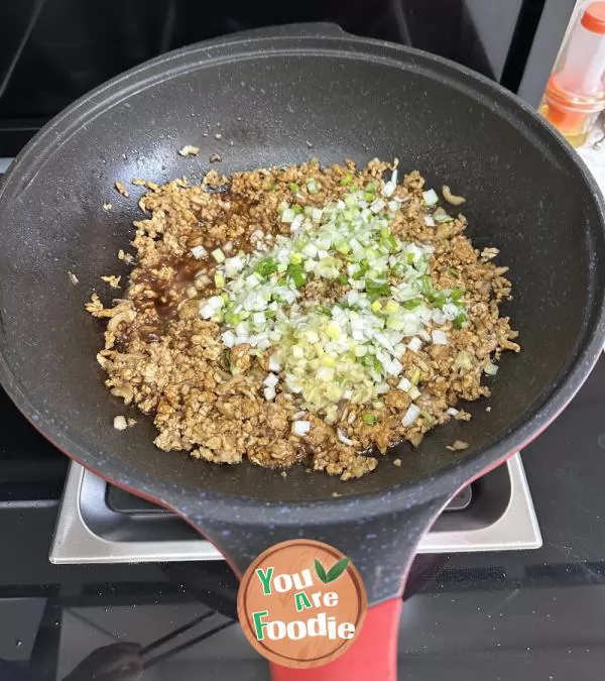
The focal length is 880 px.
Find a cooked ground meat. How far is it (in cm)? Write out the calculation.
Location: (235, 375)
Edges: (87, 309), (513, 336)
Span in pixels = √((513 - 87)² + (336 - 309)²) = 427 px
True span ≈ 21.5 cm
Depth = focal length · true span / span in pixels = 880 · 21.5 / 427 = 44.3 cm
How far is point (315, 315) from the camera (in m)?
0.447
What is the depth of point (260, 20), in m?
0.466
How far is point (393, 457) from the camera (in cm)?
41.8
